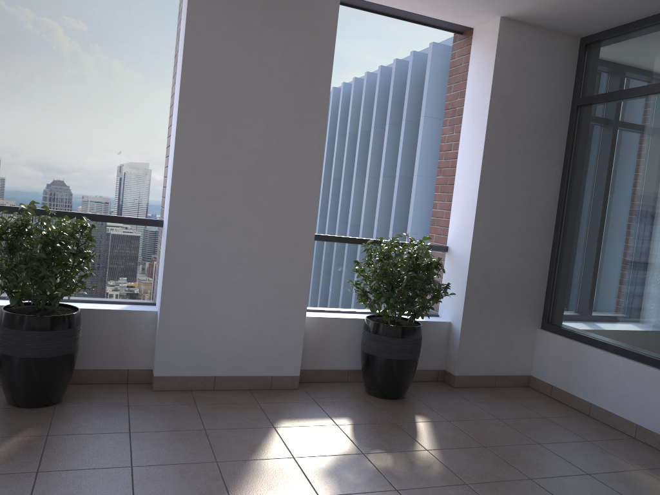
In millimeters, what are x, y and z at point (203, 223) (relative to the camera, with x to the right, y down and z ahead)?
(-827, -158, 3734)

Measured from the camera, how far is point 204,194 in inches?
146

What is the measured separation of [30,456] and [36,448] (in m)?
0.08

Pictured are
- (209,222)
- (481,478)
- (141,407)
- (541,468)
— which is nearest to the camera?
(481,478)

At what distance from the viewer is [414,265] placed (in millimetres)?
3935

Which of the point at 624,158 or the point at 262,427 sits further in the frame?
the point at 624,158

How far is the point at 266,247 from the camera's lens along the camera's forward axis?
390 centimetres

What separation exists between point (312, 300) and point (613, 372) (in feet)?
7.31

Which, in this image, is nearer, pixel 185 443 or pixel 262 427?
pixel 185 443

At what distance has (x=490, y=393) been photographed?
451 centimetres

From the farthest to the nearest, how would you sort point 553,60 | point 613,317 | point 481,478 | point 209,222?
point 553,60 → point 613,317 → point 209,222 → point 481,478

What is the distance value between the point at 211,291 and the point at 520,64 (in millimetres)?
2927

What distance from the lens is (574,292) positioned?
4517mm

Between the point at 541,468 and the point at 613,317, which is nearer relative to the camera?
the point at 541,468

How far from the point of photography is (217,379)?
388 centimetres

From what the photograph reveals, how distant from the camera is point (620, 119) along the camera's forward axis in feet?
13.9

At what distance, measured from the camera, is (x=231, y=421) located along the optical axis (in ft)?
11.1

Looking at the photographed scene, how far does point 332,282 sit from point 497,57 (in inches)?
84.5

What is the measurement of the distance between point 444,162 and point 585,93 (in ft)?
4.01

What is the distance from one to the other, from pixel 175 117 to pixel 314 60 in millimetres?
1011

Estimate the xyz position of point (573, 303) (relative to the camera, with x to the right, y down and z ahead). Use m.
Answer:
(1.93, 0.45, 4.51)

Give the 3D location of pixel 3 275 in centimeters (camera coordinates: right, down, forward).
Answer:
(-172, 15, 301)

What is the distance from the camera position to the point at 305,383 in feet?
13.9
